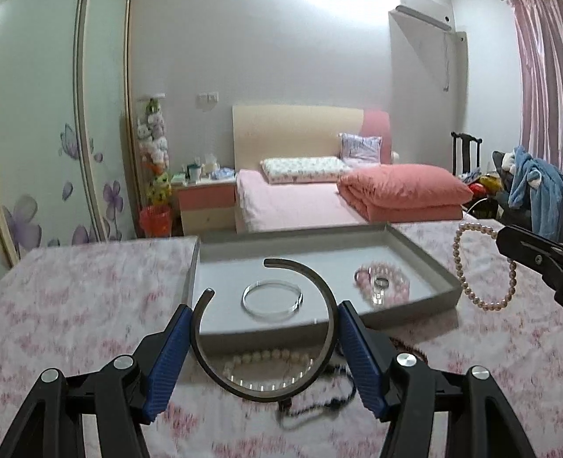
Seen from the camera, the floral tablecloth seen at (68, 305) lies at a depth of 28 centimetres.
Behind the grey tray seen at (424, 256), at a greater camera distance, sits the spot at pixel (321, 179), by 160 centimetres.
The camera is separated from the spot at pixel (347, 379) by 21 centimetres.
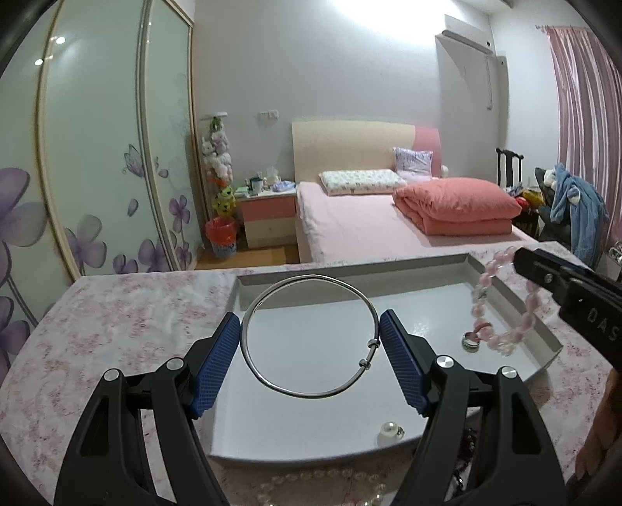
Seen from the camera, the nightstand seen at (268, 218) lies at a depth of 194 centimetres.
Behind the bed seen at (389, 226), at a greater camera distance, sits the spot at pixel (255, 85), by 45 centimetres.
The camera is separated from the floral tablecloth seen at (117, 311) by 26 centimetres.
